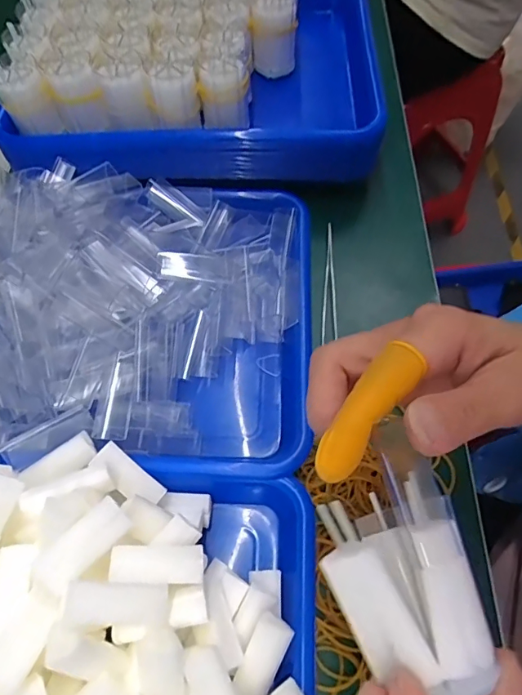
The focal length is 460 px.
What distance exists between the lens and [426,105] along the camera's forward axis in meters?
1.02

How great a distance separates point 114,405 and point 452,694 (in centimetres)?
23.2

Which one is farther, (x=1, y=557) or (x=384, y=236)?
(x=384, y=236)

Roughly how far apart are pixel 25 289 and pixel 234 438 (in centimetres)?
17.5

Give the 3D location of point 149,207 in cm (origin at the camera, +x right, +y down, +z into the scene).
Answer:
(-9.2, -11.5, 38.9)

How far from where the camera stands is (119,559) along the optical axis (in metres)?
0.22

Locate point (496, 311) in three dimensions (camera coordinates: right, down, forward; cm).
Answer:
(33.0, -4.9, 65.3)

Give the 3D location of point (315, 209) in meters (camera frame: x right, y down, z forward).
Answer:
(0.049, -0.123, 0.419)

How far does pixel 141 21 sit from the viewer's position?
407 mm

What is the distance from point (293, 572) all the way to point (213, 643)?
0.208 ft

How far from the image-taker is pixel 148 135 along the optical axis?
0.39m

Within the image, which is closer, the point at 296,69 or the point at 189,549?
the point at 189,549

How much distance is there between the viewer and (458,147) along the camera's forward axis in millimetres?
1524

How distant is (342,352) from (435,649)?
0.11 meters

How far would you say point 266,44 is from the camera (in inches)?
17.35

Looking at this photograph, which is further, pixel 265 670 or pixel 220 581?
pixel 220 581

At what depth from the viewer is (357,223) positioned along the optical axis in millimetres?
431

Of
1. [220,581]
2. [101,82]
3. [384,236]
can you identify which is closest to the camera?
[220,581]

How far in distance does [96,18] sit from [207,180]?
6.61 inches

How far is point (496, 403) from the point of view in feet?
0.59

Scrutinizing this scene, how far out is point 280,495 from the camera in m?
0.29

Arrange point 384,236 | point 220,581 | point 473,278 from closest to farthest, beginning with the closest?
point 220,581 < point 384,236 < point 473,278

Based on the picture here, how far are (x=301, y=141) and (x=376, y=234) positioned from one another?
0.11m
